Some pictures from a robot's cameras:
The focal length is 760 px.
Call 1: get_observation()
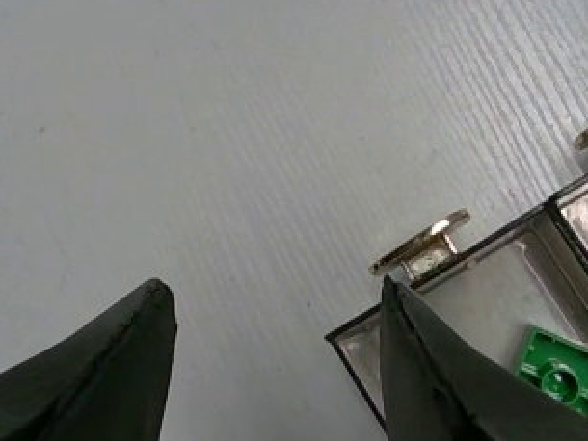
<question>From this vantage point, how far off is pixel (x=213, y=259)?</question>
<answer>0.314 metres</answer>
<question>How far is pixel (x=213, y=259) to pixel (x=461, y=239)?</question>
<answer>0.101 metres</answer>
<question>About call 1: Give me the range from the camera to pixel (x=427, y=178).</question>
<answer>0.294 metres</answer>
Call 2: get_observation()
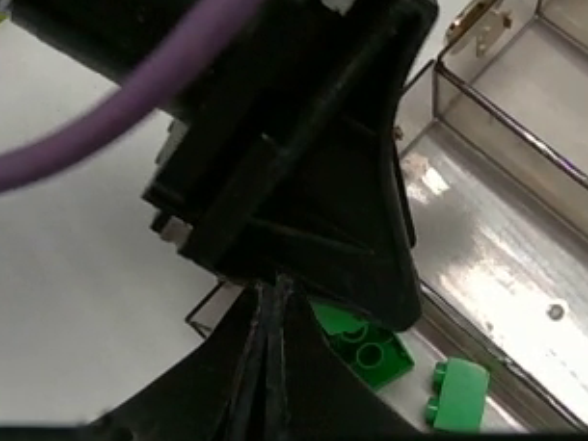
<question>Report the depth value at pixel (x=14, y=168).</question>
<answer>0.135 metres</answer>
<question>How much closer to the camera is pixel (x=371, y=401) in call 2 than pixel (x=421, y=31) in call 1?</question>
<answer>0.211 metres</answer>
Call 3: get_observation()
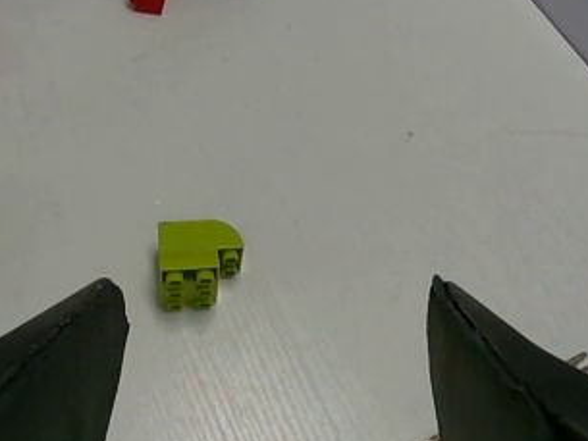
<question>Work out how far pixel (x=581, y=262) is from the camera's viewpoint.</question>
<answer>0.485 metres</answer>
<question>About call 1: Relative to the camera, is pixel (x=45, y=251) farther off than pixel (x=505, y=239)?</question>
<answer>Yep</answer>
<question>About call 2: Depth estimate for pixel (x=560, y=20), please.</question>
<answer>0.395 metres</answer>
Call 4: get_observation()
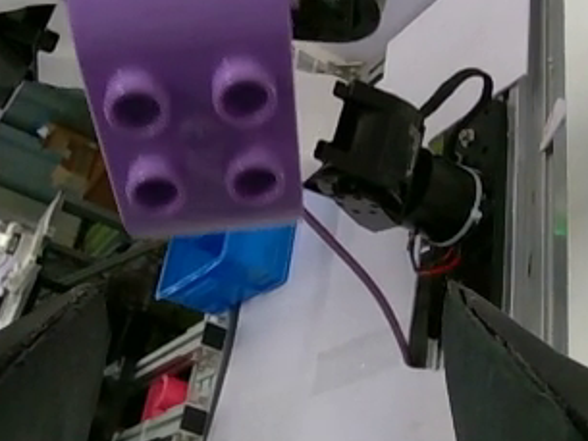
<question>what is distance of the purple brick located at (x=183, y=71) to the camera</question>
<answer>0.115 metres</answer>
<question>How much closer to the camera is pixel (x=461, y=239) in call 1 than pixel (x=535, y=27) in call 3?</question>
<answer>0.303 metres</answer>
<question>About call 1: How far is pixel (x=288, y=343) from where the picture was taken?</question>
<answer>0.303 metres</answer>
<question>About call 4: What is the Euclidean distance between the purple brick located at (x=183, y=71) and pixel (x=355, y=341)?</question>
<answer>0.583 metres</answer>
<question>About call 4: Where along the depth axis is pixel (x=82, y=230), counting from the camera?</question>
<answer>3.666 metres</answer>
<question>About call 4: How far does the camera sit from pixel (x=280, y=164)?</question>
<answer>0.125 metres</answer>
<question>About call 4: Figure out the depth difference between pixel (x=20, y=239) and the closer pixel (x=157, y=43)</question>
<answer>2.616 metres</answer>
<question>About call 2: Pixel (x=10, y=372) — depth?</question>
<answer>0.400 metres</answer>
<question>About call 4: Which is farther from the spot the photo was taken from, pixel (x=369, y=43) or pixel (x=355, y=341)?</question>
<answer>Pixel (x=369, y=43)</answer>
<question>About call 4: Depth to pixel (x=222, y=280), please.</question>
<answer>0.885 metres</answer>
